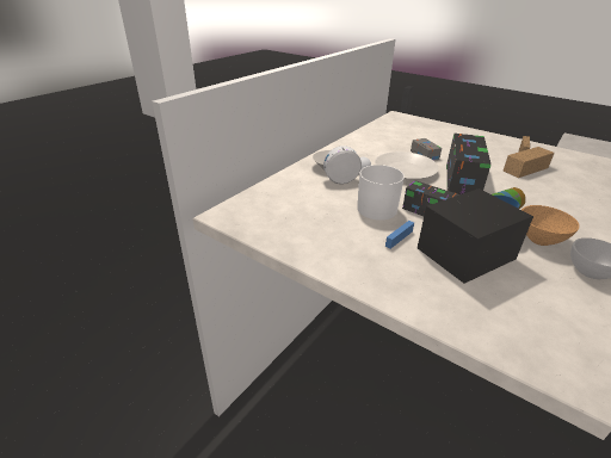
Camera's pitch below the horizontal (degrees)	34°
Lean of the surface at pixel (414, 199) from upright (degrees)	0°
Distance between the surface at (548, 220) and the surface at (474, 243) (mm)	269 mm
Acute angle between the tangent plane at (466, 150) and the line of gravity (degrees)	90°
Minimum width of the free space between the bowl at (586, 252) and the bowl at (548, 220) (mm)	11 mm
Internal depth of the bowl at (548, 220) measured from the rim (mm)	45 mm
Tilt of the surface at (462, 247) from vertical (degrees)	0°
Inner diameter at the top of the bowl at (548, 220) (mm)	92 mm
